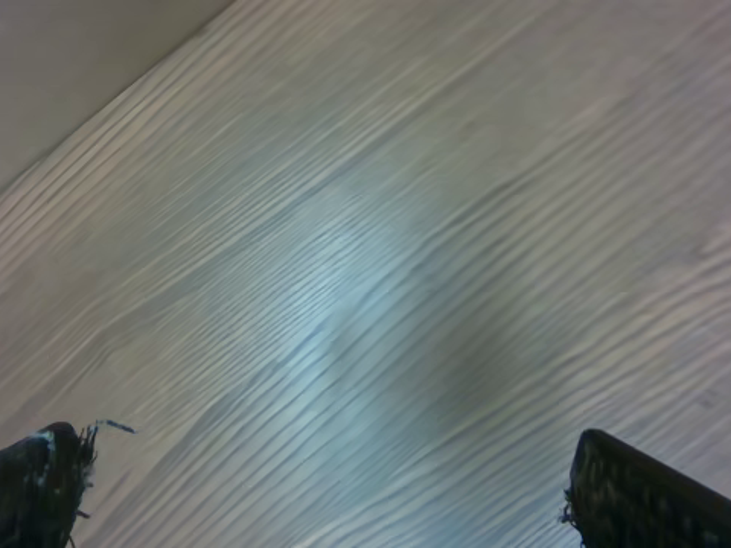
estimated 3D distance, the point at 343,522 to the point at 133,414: 18.2 cm
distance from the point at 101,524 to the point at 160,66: 37.2 cm
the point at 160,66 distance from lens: 39.9 cm
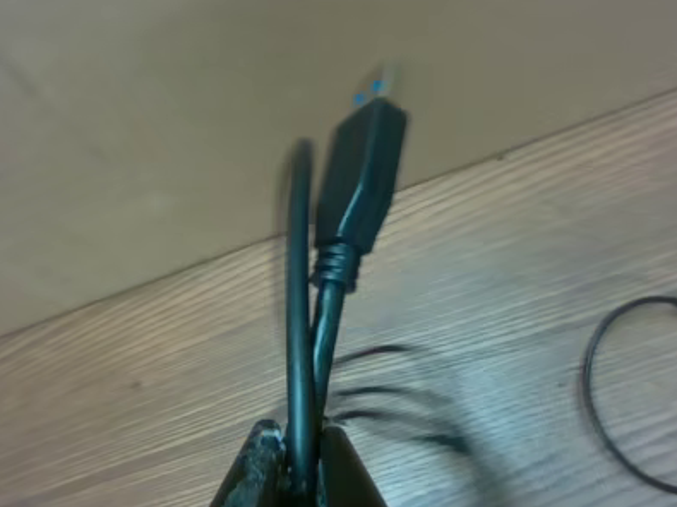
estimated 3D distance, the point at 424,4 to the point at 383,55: 4.3 cm
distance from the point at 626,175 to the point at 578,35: 14.2 cm
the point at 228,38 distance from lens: 32.9 cm
